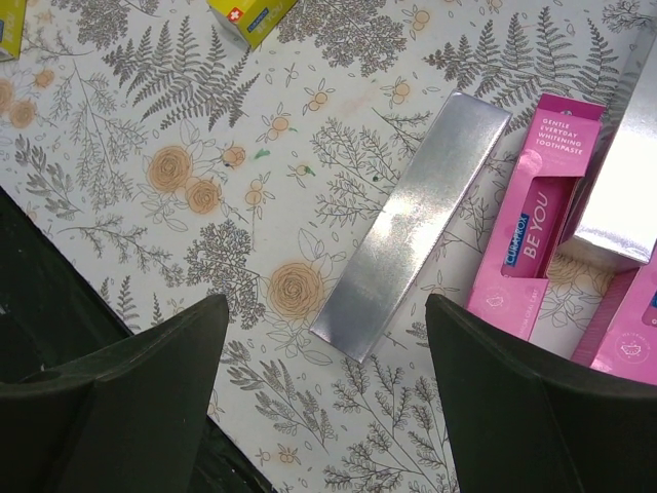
Question: If this photo were rotated a quarter turn clockwise, which part would the silver box seen at 464,134 end up in, top or bottom?
[A] top
[B] bottom
Answer: B

Question: Would nudging the camera leftward bring the silver box seen at 464,134 closer to the middle of the view?
[A] no
[B] yes
Answer: A

